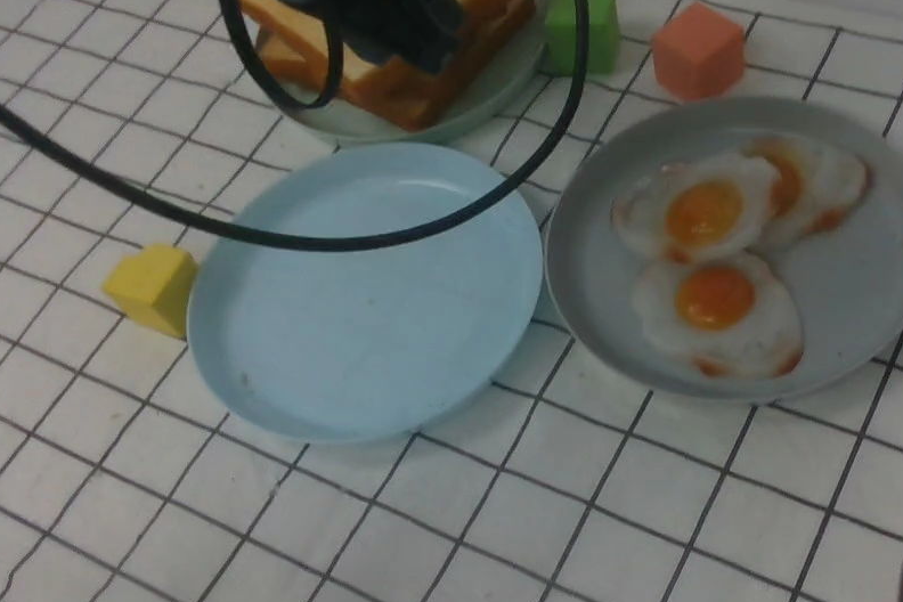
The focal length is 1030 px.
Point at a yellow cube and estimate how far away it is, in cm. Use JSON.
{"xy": [148, 285], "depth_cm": 53.6}
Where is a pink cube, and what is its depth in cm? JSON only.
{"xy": [700, 40], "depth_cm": 55.5}
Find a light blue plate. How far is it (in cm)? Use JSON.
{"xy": [350, 342], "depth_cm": 53.6}
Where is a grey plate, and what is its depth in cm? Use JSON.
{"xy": [852, 271], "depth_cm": 50.1}
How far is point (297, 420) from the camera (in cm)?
51.4
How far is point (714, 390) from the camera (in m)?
0.477
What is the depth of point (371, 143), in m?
0.595
